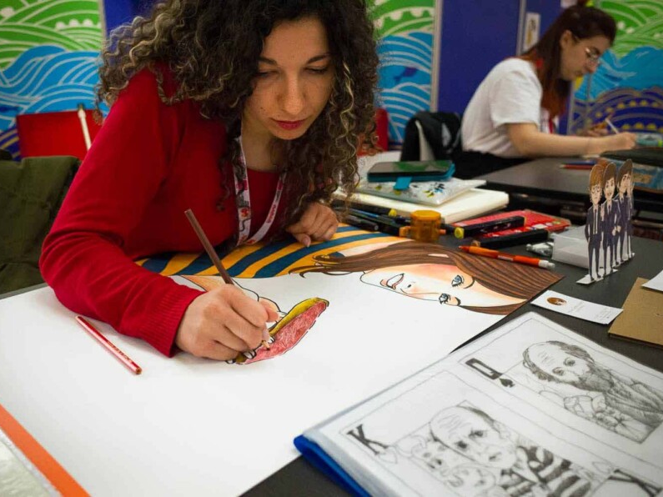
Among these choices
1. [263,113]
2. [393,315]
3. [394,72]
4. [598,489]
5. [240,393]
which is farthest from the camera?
[394,72]

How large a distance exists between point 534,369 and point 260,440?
301mm

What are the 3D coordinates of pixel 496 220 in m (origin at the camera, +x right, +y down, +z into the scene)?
(0.33, -0.06, 1.06)

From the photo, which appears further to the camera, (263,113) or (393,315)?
(263,113)

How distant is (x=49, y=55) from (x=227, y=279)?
2.28 m

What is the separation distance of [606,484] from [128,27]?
3.14ft

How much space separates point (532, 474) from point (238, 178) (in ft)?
2.26

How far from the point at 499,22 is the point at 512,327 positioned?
3.71m

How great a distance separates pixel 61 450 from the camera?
0.45 m

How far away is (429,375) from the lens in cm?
55

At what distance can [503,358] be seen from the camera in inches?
23.4

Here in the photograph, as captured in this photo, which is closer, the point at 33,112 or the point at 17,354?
the point at 17,354

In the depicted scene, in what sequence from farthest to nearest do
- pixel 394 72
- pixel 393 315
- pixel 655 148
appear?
pixel 394 72
pixel 655 148
pixel 393 315

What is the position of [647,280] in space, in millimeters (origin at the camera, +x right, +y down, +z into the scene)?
(488, 50, 829)

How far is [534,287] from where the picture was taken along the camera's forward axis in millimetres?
807

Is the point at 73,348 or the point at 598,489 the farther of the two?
the point at 73,348

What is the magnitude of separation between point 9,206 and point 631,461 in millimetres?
1243

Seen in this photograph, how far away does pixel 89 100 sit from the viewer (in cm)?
257

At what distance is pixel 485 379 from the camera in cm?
55

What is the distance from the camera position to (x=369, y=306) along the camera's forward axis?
0.75 meters

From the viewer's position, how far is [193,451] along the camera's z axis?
0.45 metres

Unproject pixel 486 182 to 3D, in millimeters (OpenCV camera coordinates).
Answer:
(414, -177, 1429)

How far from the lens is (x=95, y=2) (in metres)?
2.48
